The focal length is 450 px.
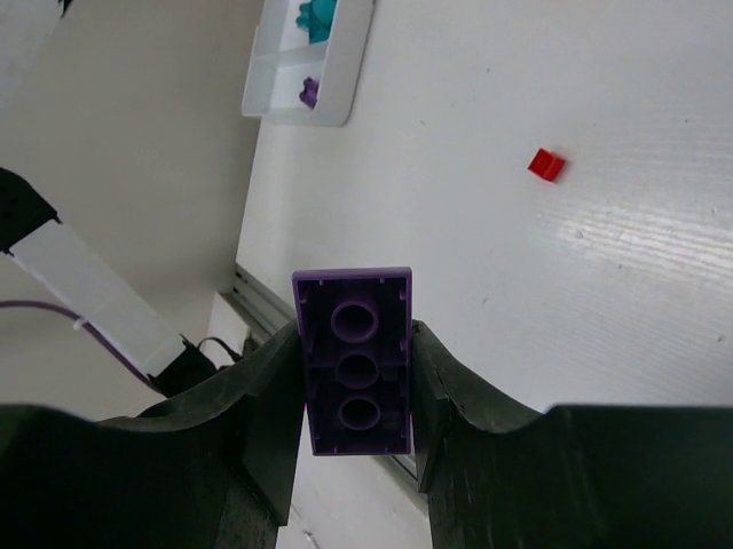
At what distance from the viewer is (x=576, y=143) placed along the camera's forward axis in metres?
0.281

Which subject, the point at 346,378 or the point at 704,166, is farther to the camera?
the point at 704,166

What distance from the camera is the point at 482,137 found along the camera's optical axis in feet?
1.133

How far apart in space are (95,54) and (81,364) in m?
0.492

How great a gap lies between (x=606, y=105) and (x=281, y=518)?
0.912ft

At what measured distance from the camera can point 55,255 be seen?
0.441m

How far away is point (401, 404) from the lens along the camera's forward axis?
13.3cm

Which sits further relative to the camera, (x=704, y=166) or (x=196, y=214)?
(x=196, y=214)

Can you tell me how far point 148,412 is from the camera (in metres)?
0.074

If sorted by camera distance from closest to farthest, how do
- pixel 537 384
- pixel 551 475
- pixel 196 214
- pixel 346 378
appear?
pixel 551 475 < pixel 346 378 < pixel 537 384 < pixel 196 214

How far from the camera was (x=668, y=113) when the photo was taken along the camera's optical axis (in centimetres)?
23.8

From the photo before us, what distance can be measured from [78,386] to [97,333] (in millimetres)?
367

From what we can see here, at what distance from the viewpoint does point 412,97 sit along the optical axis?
422 mm

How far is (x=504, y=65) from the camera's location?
1.097 ft

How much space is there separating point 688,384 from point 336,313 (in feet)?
0.652

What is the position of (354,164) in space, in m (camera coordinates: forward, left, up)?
(0.495, 0.024, 0.118)

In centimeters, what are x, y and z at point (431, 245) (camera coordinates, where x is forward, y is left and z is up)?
(38.2, -4.6, 2.2)
